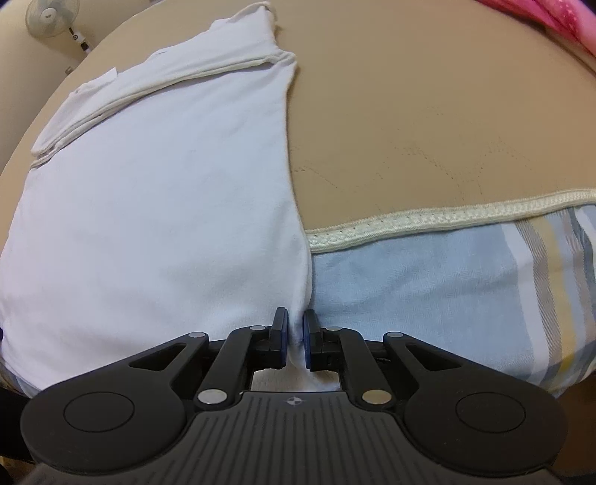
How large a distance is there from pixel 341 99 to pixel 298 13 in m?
0.317

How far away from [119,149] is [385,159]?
0.263 meters

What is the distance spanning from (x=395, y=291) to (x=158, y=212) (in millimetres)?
181

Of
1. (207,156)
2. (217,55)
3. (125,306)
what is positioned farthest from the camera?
(217,55)

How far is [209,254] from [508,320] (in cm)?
20.2

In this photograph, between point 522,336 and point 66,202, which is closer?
point 522,336

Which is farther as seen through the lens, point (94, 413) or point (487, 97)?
point (487, 97)

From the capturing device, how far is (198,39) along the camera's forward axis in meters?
0.336

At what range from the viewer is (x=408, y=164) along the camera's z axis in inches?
7.42

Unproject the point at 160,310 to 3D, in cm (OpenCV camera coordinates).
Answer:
(-9.5, 4.0, 17.4)

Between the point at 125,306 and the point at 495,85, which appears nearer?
the point at 125,306

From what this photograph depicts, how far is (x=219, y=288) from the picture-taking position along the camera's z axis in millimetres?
174

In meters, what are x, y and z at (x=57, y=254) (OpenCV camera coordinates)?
(-0.236, 0.002, 0.199)

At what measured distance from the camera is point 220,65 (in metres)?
0.266

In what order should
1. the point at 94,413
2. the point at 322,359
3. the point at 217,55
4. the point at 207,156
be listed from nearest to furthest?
the point at 94,413 → the point at 322,359 → the point at 207,156 → the point at 217,55

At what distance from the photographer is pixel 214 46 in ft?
0.969

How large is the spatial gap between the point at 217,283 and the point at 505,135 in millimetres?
273

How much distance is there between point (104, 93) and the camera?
32.9 cm

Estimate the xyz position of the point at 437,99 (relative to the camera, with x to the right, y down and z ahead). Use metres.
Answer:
(0.132, -0.145, 0.212)

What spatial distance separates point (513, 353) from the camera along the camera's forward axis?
12.8cm

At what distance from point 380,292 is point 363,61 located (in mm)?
251

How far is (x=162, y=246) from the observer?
0.189m

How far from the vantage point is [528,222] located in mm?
157
